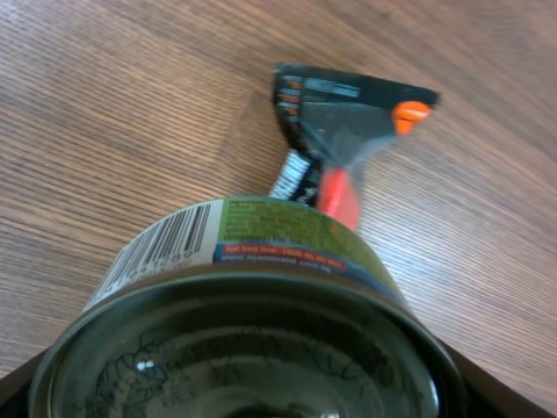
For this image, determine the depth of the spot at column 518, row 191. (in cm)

The spot at column 518, row 191 sits about 25.1 cm away.

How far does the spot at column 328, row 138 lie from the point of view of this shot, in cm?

I'd say 16.9 cm.

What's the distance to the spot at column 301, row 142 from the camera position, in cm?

The depth is 17.3 cm.

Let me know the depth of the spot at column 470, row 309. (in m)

The spot at column 470, row 309 sits about 0.262 m away.

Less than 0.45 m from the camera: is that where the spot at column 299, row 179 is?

yes

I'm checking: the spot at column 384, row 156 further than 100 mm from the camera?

yes

